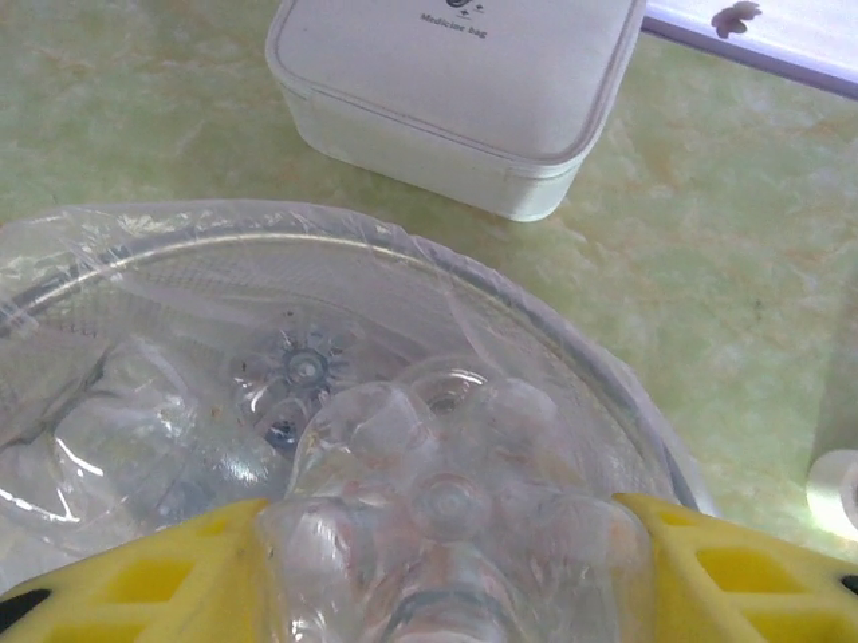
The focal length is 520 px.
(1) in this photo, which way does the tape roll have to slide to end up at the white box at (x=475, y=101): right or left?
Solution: left
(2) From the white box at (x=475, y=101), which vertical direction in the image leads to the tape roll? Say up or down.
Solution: down
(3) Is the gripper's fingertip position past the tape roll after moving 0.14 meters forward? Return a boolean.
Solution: false
